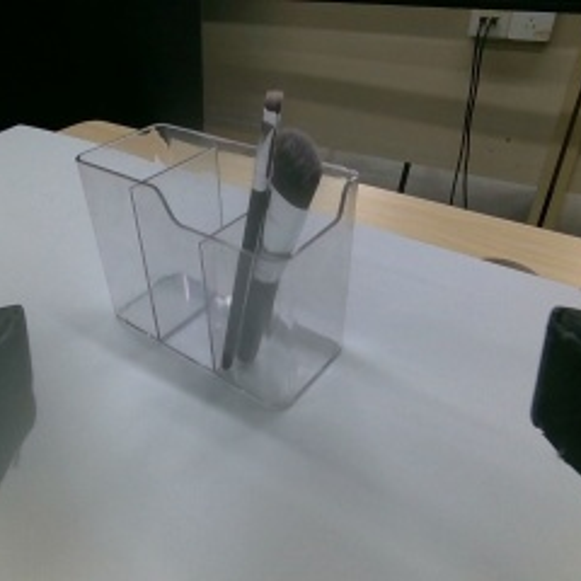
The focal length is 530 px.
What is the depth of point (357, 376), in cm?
26.5
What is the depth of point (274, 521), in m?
0.206
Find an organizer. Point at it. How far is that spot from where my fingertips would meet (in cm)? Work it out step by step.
Where the fingertips would meet: pixel (275, 319), depth ≈ 11.2 cm
Organizer: pixel (187, 243), depth ≈ 22.9 cm
Forward = object depth − fingertip depth = 22.9 − 11.2 = 11.7 cm
Right of the fingertips ≈ -2.9 cm
Down from the fingertips ≈ -2.6 cm
Total distance = √(forward² + right² + down²) = √(11.7² + (-2.9)² + (-2.6)²) = 12.3 cm
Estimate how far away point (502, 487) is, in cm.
21.1
